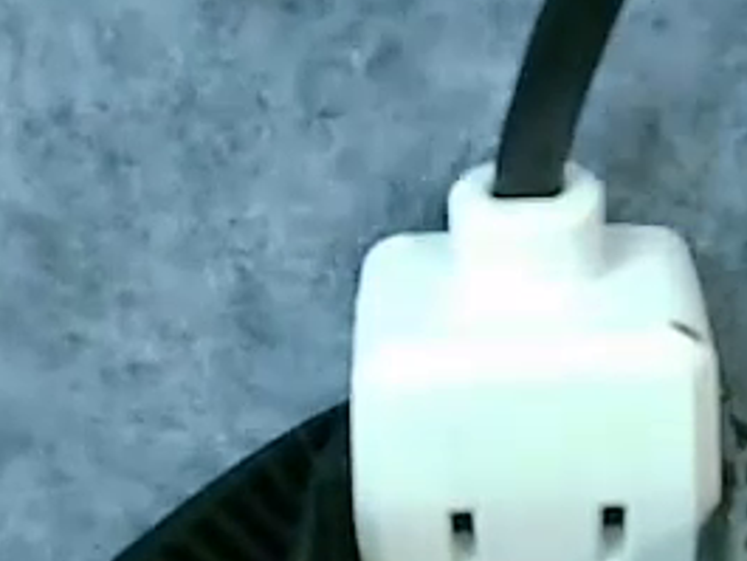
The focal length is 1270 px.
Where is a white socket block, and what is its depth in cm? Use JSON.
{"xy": [536, 381], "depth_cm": 10.1}
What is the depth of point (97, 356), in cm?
11.9
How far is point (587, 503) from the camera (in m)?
0.106
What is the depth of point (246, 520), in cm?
10.9
